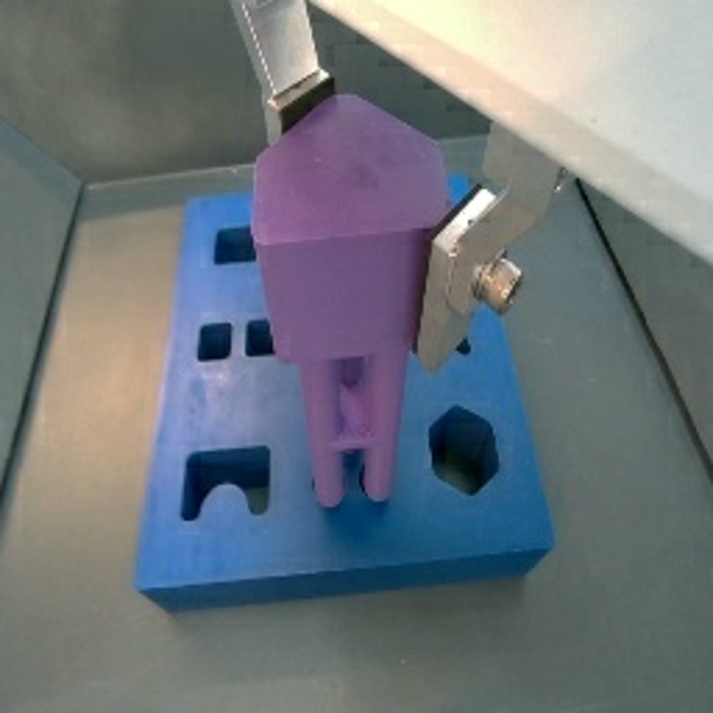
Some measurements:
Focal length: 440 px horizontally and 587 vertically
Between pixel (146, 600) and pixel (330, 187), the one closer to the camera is pixel (330, 187).
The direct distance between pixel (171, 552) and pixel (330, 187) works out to 7.4in.
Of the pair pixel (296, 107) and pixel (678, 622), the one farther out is pixel (678, 622).
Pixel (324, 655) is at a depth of 10.2in.
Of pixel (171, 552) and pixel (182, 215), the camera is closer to pixel (171, 552).
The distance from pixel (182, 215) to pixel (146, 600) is 10.3in.
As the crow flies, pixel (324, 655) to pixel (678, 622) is 8.5in.
